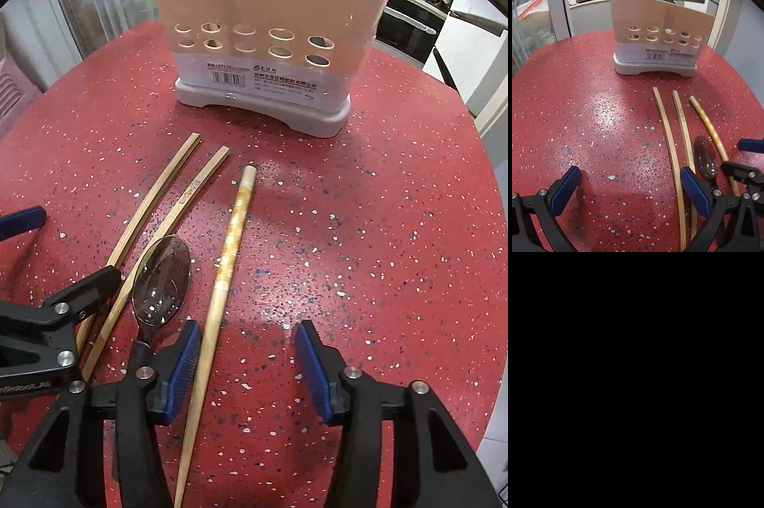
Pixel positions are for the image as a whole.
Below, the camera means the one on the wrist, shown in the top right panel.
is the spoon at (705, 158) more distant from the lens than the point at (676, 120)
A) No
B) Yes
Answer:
A
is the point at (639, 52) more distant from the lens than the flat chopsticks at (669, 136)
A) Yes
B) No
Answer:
A
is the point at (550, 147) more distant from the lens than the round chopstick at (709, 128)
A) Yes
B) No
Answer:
B
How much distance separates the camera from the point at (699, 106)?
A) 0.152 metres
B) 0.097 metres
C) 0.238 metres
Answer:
A
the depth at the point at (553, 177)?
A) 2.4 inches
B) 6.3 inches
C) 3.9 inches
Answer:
C
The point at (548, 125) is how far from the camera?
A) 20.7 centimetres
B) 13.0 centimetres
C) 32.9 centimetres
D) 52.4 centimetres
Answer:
B
